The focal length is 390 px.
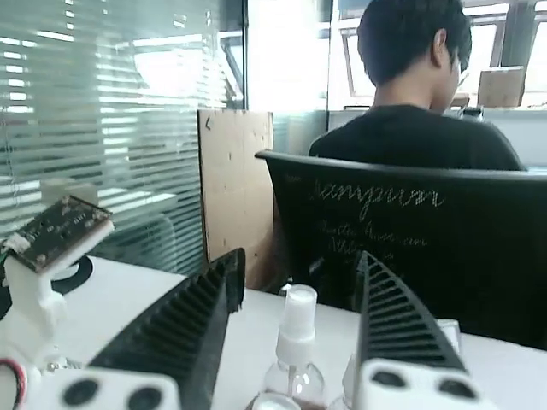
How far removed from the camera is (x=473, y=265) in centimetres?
55.5

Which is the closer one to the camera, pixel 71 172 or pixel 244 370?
pixel 244 370

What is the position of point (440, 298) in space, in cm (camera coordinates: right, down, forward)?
(26.4, 15.3, 59.7)

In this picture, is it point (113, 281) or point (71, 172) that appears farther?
point (71, 172)

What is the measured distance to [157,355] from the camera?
86 mm

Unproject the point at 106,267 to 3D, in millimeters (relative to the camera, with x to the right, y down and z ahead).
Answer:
(-314, 134, 753)

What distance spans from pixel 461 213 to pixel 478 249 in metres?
0.063

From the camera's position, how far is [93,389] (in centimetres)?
7.2

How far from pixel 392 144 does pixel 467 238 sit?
0.639ft

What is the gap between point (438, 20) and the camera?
0.640 metres

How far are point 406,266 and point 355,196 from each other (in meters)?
0.138

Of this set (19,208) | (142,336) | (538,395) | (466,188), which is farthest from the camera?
(19,208)

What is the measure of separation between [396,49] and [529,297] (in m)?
0.437

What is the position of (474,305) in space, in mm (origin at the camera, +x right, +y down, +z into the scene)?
(308, 160, 582)

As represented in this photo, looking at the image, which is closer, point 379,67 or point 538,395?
point 538,395

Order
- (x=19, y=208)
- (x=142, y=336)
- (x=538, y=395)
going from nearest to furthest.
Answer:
(x=142, y=336), (x=538, y=395), (x=19, y=208)

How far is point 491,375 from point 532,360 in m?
0.054

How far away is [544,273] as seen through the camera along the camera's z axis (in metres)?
0.527

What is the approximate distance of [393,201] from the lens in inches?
21.79

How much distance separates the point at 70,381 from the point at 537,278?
2.031 feet

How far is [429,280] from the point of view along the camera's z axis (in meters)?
0.589

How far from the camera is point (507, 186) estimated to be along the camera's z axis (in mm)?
483

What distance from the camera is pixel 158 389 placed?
0.074 meters
